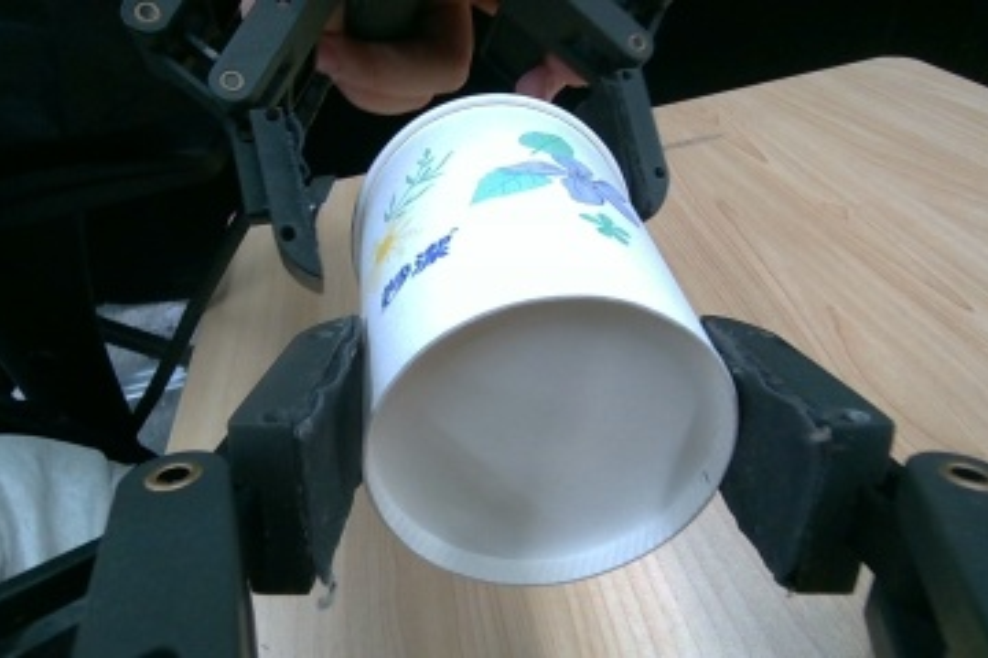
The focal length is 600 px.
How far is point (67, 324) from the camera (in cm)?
41.1
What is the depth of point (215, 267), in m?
0.389
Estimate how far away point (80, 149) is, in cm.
33.0
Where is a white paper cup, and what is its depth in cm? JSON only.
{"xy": [553, 423], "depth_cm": 8.1}
